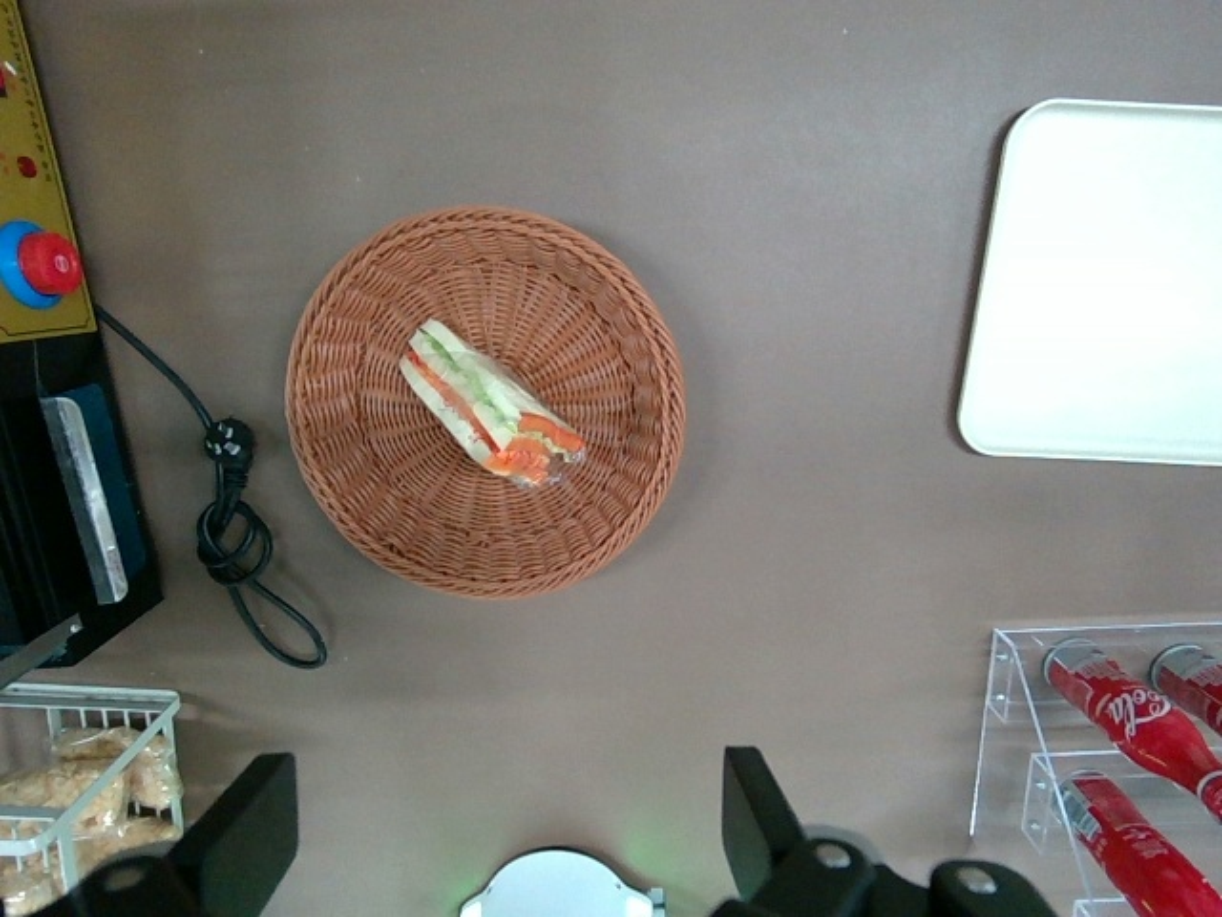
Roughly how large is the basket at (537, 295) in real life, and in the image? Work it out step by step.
Real span ≈ 29.3 cm
Opposite edges: (287, 403), (684, 403)
Span in the image = 684 - 287 = 397 px
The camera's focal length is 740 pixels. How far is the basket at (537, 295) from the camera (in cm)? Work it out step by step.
Distance from the camera = focal length * real span / span in the image = 740 * 29.3 / 397 = 54.6 cm
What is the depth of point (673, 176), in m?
0.557
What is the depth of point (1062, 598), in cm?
63.5
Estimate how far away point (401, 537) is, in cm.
59.0
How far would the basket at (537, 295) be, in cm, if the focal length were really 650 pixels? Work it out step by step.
Distance from the camera = focal length * real span / span in the image = 650 * 29.3 / 397 = 48.0 cm
